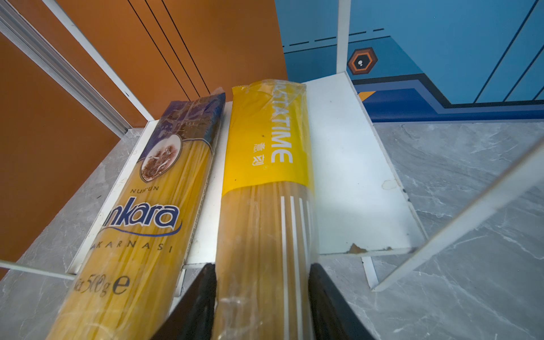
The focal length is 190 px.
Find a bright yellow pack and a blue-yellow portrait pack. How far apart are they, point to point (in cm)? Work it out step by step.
Bright yellow pack: at (265, 176), depth ≈ 12.9 cm
Blue-yellow portrait pack: at (153, 206), depth ≈ 14.9 cm
Offset in the image plane ≈ 9.0 cm
Depth offset = 14.9 − 12.9 = 2.0 cm
Total distance = √(offset in the image plane² + depth offset²) = √(9.0² + 2.0²) = 9.2 cm
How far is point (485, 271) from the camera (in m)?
0.221
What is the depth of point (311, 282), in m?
0.090
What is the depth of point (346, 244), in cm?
12.7
